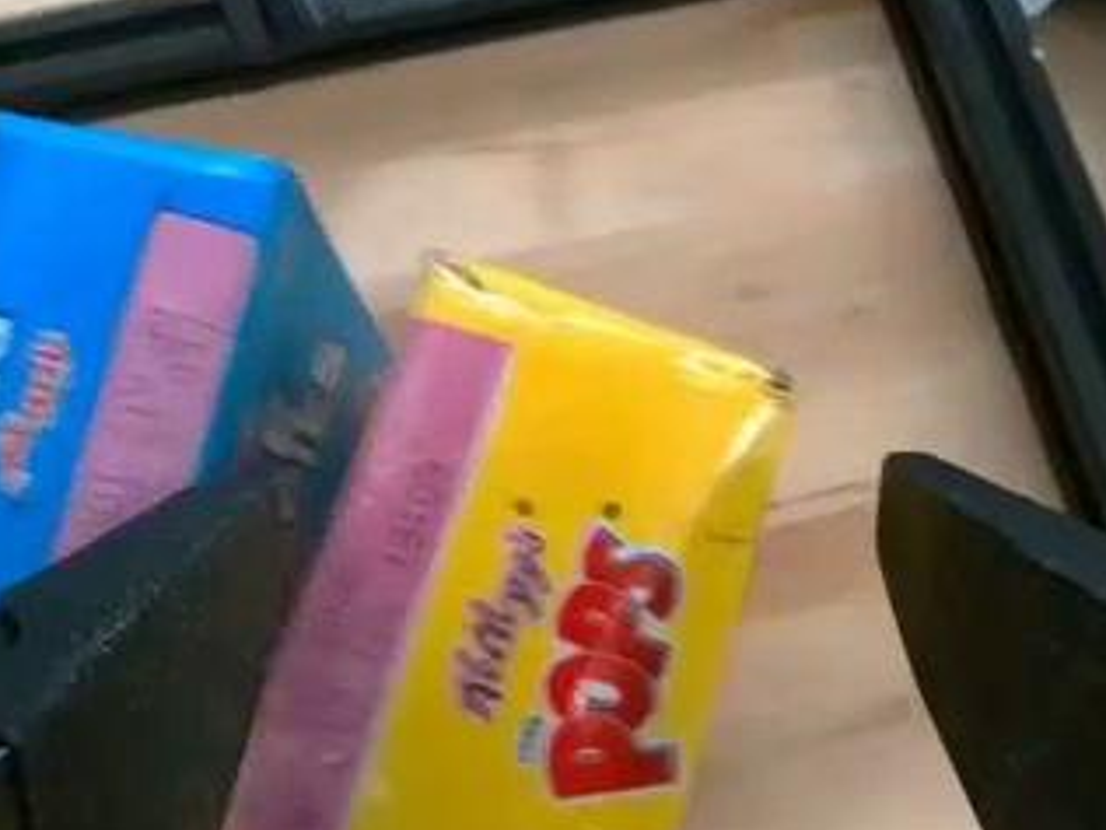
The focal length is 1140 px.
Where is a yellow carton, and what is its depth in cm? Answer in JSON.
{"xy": [474, 754], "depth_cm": 11.8}
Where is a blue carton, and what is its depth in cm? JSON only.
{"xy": [131, 344], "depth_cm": 12.0}
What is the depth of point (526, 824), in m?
0.12
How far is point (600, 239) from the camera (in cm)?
25.7
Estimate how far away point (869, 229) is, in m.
0.26
